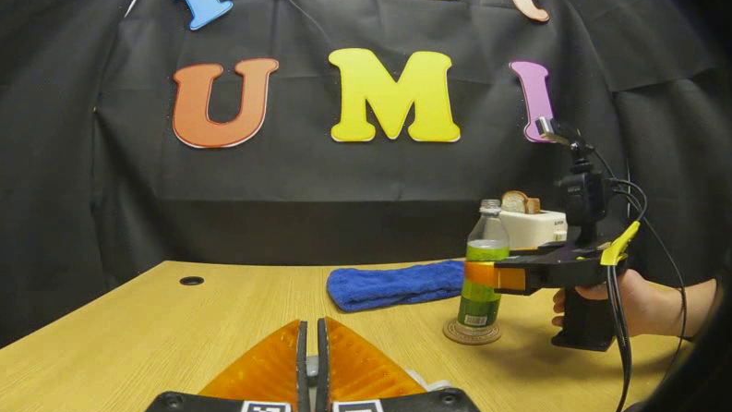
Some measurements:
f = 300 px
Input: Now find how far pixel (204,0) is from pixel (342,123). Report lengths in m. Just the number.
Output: 0.703
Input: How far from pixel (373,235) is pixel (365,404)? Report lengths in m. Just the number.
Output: 0.643
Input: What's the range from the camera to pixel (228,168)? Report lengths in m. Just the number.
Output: 0.663
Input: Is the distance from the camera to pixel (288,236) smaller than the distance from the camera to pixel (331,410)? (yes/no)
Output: No
